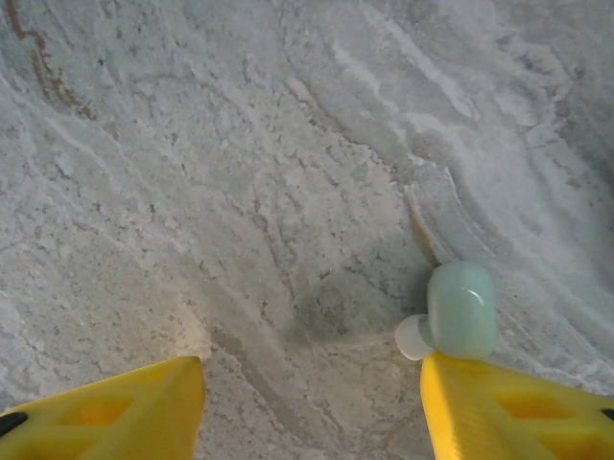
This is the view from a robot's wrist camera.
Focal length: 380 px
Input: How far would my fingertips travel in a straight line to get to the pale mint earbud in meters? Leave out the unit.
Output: 0.037
